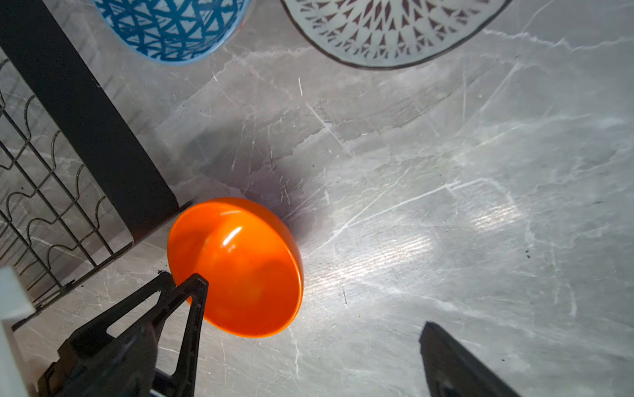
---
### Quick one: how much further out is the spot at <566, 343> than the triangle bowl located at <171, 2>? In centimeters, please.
5.8 centimetres

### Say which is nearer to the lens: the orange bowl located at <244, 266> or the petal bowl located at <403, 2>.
the petal bowl

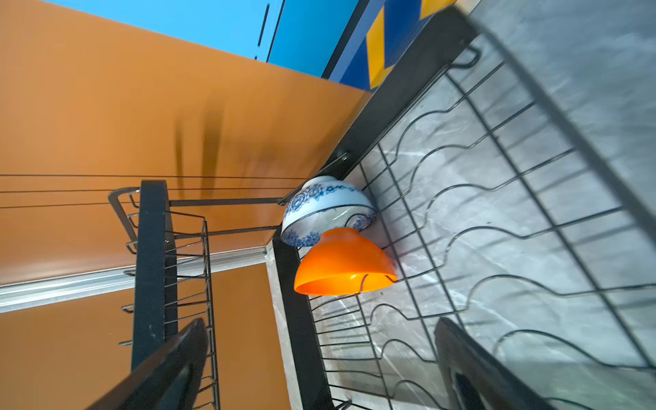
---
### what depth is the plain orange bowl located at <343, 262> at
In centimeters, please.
21.6 centimetres

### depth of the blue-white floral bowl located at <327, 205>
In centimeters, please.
22.8 centimetres

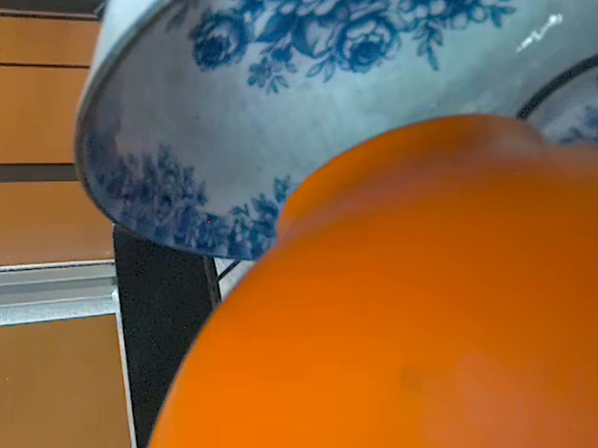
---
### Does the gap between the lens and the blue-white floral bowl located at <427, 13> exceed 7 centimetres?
yes

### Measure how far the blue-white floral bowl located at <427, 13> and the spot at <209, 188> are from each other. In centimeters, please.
6.4 centimetres

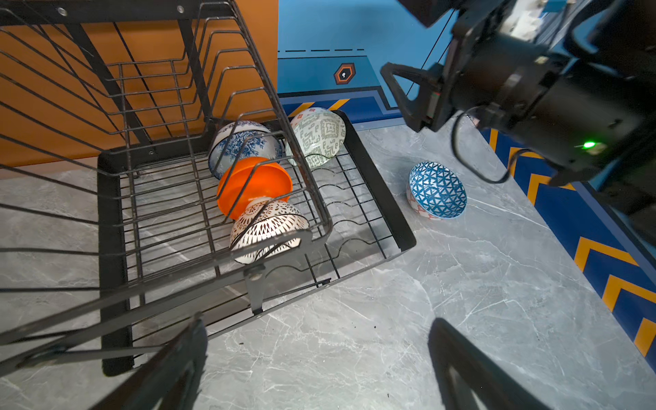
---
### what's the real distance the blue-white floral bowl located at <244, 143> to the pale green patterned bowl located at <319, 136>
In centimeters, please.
13.6 centimetres

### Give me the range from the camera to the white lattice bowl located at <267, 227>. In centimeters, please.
27.9 centimetres

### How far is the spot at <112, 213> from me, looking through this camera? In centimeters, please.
32.6 centimetres

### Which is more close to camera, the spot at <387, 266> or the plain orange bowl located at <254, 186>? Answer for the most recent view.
the plain orange bowl located at <254, 186>

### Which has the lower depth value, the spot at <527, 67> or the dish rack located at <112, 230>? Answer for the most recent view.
the spot at <527, 67>

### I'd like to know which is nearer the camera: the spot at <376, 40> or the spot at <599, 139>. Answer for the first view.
the spot at <376, 40>

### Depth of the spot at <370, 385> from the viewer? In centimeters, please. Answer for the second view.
32.1 centimetres

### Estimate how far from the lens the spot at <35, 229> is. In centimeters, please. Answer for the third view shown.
48.1 centimetres

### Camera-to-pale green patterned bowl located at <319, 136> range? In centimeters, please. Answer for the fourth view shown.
40.6 centimetres

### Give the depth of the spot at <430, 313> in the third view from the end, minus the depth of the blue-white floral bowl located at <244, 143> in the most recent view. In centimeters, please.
-8.6 centimetres

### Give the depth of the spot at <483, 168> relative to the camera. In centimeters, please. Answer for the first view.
19.4 centimetres

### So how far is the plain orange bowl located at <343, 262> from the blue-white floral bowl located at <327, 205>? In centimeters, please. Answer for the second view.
5.3 centimetres

